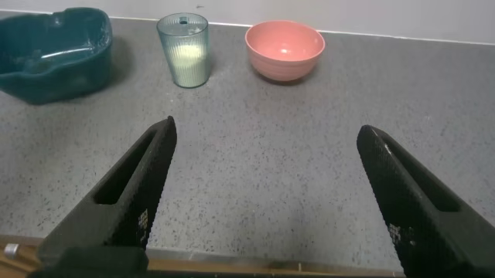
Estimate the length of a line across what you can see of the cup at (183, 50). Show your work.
Physical span ≈ 7.6 cm
Endpoints: (166, 56), (208, 42)
Span in pixels = √((208 − 166)² + (56 − 42)²) = 44 px
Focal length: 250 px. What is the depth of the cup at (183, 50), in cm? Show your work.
Distance = focal length × physical span / span in pixels = 250 × 7.6 / 44 = 43.2 cm
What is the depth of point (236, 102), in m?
0.456
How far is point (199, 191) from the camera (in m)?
0.340
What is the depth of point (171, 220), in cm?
31.3
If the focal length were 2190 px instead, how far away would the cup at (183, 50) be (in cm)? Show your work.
Distance = focal length × physical span / span in pixels = 2190 × 7.6 / 44 = 378.3 cm
